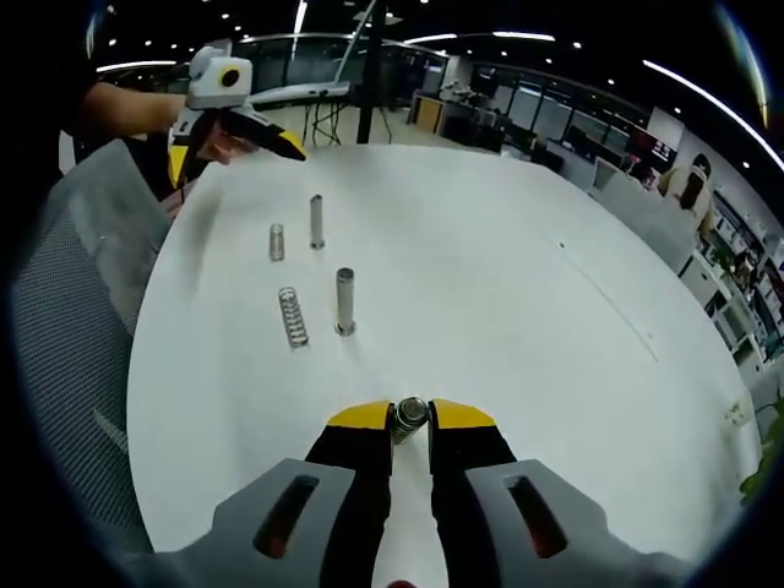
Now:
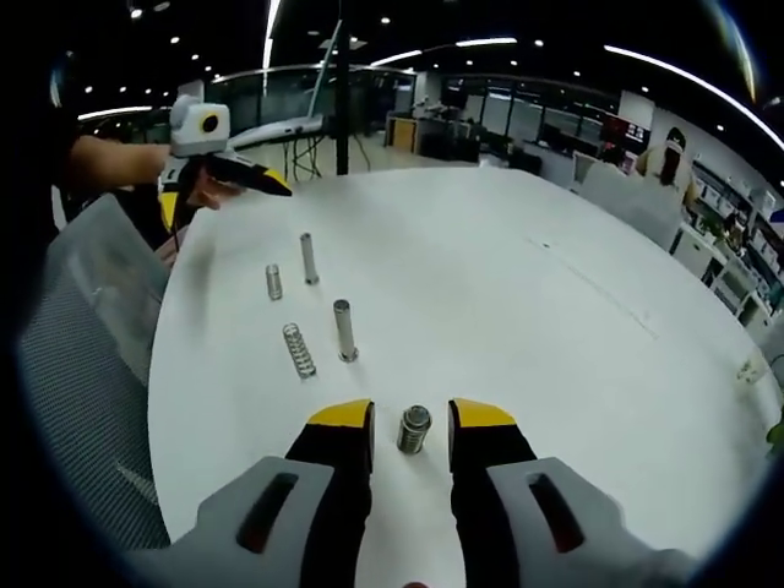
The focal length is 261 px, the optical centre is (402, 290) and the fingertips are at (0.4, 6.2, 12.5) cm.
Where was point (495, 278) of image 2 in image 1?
[507, 270]
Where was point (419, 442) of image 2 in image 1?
[408, 436]
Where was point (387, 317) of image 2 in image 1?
[391, 293]
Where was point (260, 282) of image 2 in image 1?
[262, 241]
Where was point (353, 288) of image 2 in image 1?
[358, 256]
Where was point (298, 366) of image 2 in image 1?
[289, 334]
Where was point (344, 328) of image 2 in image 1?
[345, 299]
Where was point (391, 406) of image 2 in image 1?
[384, 389]
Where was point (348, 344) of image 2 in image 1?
[346, 316]
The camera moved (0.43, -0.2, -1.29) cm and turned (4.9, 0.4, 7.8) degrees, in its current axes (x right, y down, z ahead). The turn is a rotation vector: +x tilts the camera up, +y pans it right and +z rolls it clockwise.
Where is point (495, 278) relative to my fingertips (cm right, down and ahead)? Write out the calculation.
In image 1: (507, 270)
Lens distortion: small
Corrected for the turn = (507, 270) rotated by (-4.9, -0.4, -7.8) degrees = (502, 278)
Shift in x = 502 − 495 = 7 px, too small to triangulate
Depth by eye ≈ 31.5 cm
Right of the camera ≈ 11.8 cm
Down from the camera ≈ -1.4 cm
Offset = (right, down, depth) − fingertips = (11.8, -1.4, 31.5) − (0.4, 6.2, 12.5) = (11.4, -7.6, 19.0) cm
Between the fingers? no
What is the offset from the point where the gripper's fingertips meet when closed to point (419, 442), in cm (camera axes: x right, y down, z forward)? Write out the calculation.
In image 1: (408, 436)
Lens distortion: too large to triangulate
Depth by eye ≈ 13.8 cm
Right of the camera ≈ 1.0 cm
Down from the camera ≈ 9.2 cm
Offset = (right, down, depth) − fingertips = (1.0, 9.2, 13.8) − (0.4, 6.2, 12.5) = (0.6, 3.0, 1.3) cm
Between the fingers? no
